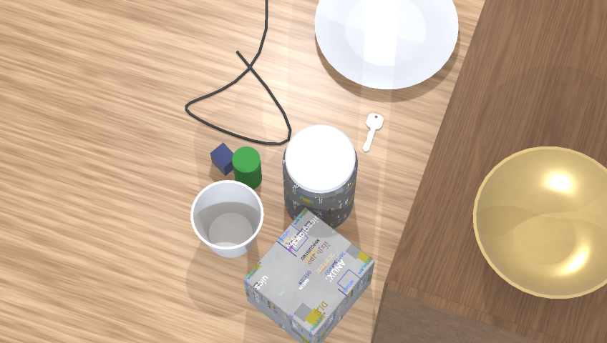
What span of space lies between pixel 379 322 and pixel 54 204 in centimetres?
44.8

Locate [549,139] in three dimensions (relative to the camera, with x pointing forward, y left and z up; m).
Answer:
(1.229, -0.247, 0.032)

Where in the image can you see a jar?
(320, 174)

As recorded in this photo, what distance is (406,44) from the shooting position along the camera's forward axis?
157.2cm

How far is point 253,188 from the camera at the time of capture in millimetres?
1505

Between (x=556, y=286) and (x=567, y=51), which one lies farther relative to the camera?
(x=567, y=51)

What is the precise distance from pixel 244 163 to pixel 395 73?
0.240m

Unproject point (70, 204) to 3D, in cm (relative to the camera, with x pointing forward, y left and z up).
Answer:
(150.3, 28.6, -4.0)

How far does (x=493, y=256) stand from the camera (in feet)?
3.813

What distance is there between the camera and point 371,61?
5.133ft

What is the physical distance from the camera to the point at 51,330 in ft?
4.751

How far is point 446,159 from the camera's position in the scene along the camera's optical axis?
1.222 metres

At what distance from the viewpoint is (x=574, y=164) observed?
1.182 metres

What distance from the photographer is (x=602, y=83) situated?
4.103ft

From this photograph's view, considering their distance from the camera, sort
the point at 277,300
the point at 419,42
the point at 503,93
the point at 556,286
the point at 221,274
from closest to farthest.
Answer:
the point at 556,286
the point at 503,93
the point at 277,300
the point at 221,274
the point at 419,42

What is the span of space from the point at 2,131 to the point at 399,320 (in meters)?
0.583

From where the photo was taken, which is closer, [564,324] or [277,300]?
[564,324]

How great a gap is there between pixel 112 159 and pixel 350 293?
359 millimetres
